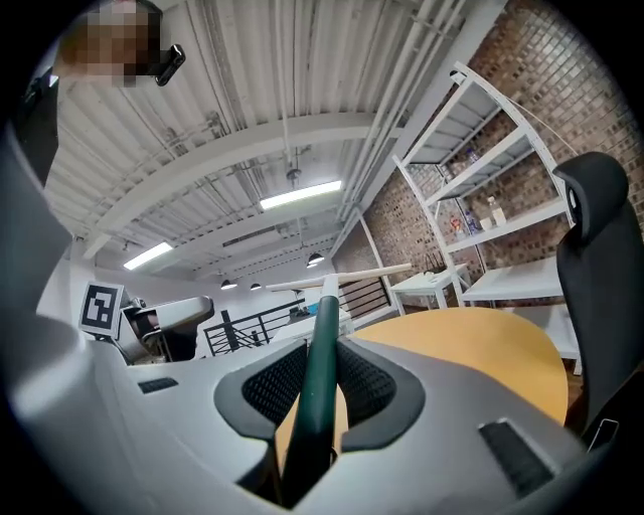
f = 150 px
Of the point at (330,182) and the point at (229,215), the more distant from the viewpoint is the point at (229,215).
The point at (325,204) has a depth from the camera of 3.36m.
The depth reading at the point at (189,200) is 1.92m.
